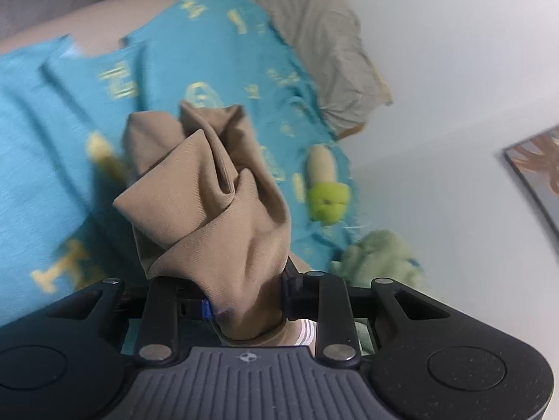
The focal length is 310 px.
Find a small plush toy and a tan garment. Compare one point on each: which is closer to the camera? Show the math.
Small plush toy: pixel (328, 197), depth ≈ 72.3 cm
Tan garment: pixel (206, 210), depth ≈ 12.4 cm
Compare the depths: 12.4 < 72.3
Answer: tan garment
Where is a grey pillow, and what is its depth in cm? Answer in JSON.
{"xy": [307, 6], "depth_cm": 100.6}
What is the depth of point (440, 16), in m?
1.077
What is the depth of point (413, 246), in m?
1.092
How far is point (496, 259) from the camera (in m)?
0.816
